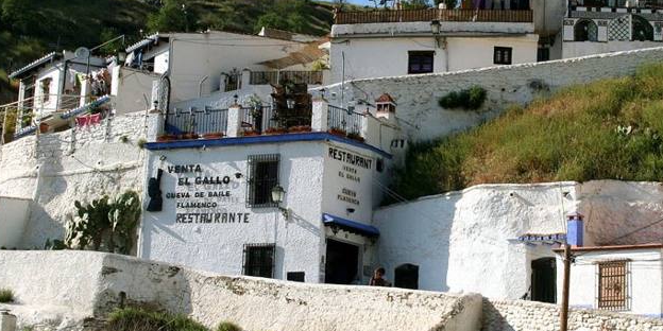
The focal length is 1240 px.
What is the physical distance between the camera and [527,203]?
31.2 m

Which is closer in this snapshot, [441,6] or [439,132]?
[439,132]

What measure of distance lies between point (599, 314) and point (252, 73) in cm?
2204

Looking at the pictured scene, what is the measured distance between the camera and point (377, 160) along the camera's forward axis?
116 ft

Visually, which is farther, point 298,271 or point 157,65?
point 157,65

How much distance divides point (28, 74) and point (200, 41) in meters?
10.3

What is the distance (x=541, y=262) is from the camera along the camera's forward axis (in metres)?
30.5

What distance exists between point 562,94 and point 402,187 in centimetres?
626

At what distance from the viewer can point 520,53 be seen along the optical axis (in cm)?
4300

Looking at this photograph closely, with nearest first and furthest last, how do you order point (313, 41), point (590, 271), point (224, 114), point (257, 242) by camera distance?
point (590, 271) < point (257, 242) < point (224, 114) < point (313, 41)

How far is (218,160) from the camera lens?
34.9 m

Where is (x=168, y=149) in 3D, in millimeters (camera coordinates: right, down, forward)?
(-4672, -477, 35953)

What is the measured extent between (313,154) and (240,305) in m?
5.22

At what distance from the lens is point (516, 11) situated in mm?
43288

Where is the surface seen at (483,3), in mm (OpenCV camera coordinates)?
(5642, -6006, 45530)

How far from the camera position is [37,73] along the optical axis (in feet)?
170

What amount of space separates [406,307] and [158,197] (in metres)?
10.6

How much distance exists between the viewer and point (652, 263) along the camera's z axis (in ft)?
88.5

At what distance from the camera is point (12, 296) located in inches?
1283

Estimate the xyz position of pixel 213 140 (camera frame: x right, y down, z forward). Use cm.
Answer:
(-331, -70, 3495)

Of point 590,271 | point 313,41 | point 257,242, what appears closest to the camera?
point 590,271

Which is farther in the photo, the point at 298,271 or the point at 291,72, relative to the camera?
the point at 291,72

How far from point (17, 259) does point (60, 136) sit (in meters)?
8.07
